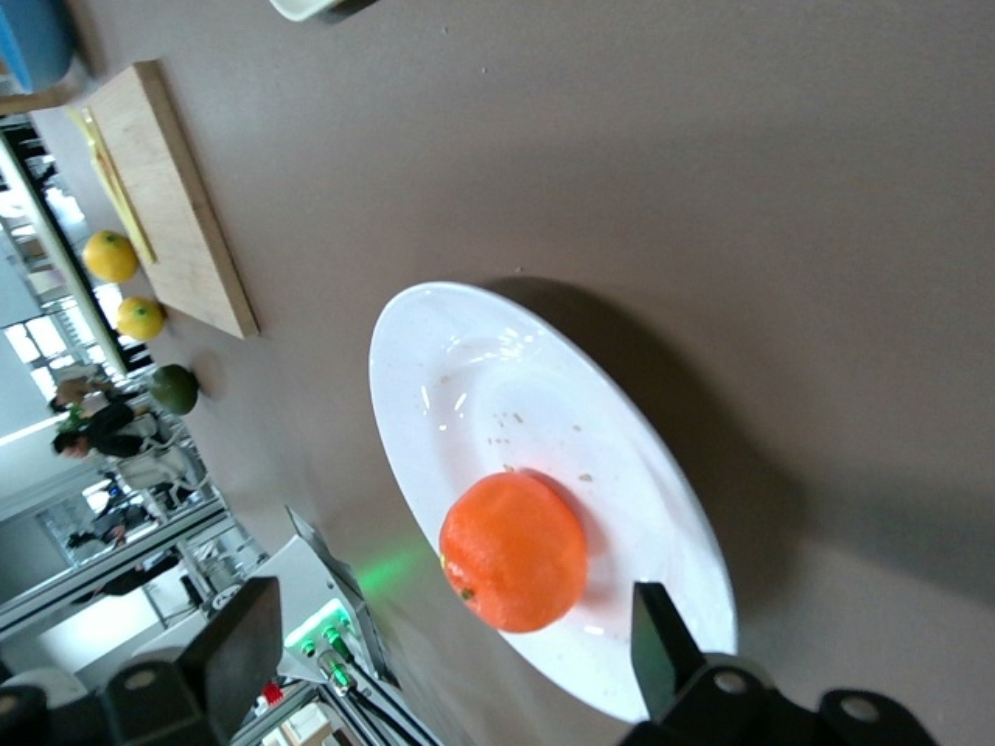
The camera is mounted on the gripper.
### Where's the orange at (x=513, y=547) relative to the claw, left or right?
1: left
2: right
2

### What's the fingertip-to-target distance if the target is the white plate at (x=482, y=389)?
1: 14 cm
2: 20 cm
1

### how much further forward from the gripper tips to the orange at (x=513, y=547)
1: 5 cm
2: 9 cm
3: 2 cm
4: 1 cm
2

